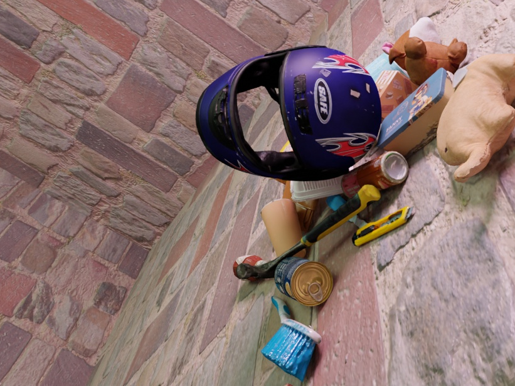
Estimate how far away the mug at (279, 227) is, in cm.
120.9
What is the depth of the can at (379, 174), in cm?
103.4
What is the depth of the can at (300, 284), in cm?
101.7
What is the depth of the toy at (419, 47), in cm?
111.0
